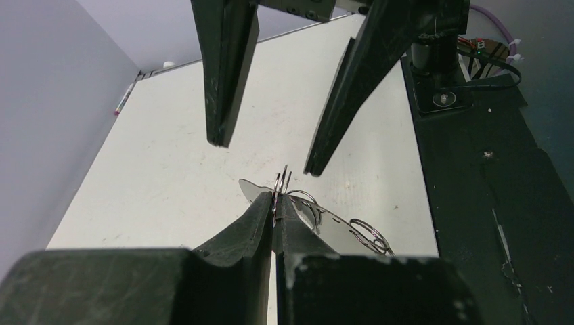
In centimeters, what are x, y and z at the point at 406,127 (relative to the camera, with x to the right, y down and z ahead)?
(17.7, -5.6, 42.7)

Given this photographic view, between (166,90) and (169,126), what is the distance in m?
0.16

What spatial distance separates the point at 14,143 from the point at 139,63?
16.73 inches

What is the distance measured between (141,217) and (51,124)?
356mm

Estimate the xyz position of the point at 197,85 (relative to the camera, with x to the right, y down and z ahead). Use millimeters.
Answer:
(-214, -196, 712)

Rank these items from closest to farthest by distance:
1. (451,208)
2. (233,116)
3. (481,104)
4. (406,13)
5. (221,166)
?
(406,13), (233,116), (451,208), (481,104), (221,166)

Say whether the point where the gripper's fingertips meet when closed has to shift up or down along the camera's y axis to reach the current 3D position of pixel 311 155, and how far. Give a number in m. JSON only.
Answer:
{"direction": "up", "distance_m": 0.022}

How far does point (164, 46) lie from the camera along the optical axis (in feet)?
2.75

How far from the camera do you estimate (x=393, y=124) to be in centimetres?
43.7

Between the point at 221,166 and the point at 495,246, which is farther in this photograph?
the point at 221,166

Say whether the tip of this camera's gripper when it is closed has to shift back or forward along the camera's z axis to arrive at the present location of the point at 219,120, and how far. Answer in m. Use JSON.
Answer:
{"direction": "back", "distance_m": 0.024}

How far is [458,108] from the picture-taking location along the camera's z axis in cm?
40.7

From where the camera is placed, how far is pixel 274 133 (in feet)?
1.71

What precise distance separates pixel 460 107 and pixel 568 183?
5.90 inches

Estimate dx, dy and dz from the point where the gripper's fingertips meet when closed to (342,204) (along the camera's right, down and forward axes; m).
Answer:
(0.083, 0.034, 0.246)

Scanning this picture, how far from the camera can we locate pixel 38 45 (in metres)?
0.65

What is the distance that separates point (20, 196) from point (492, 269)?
0.80 metres

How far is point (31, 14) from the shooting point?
25.40 inches

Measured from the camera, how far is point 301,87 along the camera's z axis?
56.5cm

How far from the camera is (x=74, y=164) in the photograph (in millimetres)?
700

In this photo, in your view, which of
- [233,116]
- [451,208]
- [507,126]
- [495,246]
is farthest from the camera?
[507,126]

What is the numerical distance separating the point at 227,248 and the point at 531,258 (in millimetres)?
337

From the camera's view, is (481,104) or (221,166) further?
(221,166)

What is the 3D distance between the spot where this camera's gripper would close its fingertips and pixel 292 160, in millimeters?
323

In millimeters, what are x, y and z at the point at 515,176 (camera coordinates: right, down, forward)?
(264, 12, 332)

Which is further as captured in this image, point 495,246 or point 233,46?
point 495,246

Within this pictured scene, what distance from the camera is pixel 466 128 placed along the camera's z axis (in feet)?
1.27
